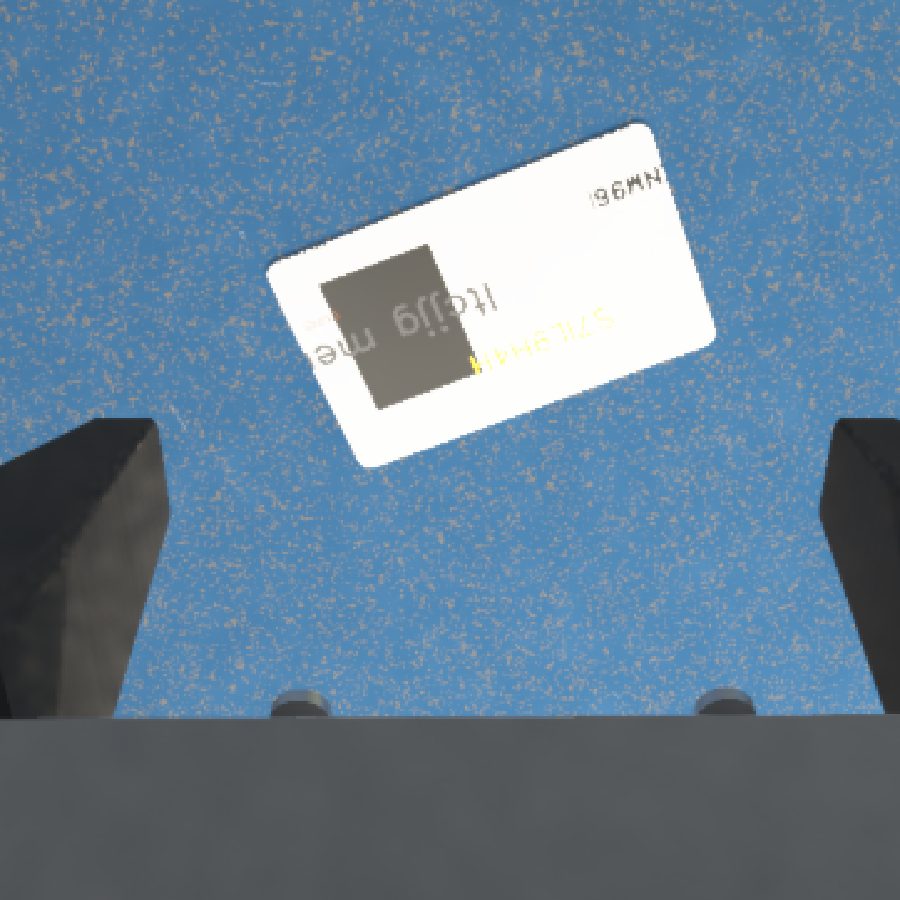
Is the gripper to the left of the spot at [565, 180] in the image? Return JSON. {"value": true}
Where does the spot at [742, 595] sit laterally compared with the fingertips, in centimeters? Round it. Return JSON. Positive means right. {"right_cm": 6}
how far forward must the claw go to be level with the card
Use centimeters. Round it. Return JSON. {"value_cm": 10}
How far must you still advance to be level with the spot at [742, 595], in centimeters? Round it. Return JSON. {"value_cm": 10}
What's the camera depth reading for the spot at [565, 180], in centimeters? Round it. Return JSON. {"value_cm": 24}
